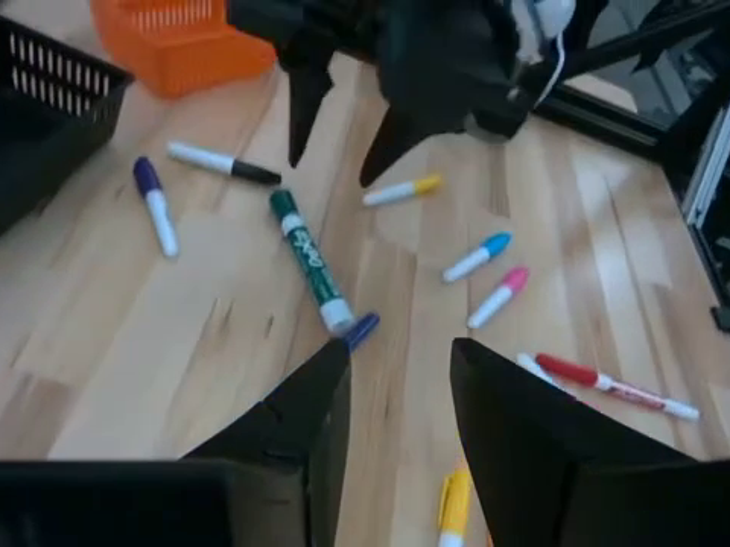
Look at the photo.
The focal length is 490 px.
### From the camera's viewpoint, on which side of the green-capped marker at pixel (x=335, y=310) is the pink-and-white marker at pixel (x=514, y=281) not located: left or right?
A) left B) right
A) left

### If the arm adds an item to the left end of the row formed by the green-capped marker at pixel (x=335, y=310) and the pink-and-white marker at pixel (x=514, y=281), which one does it go next to, the green-capped marker at pixel (x=335, y=310) or the pink-and-white marker at pixel (x=514, y=281)?
A) the green-capped marker B) the pink-and-white marker
A) the green-capped marker

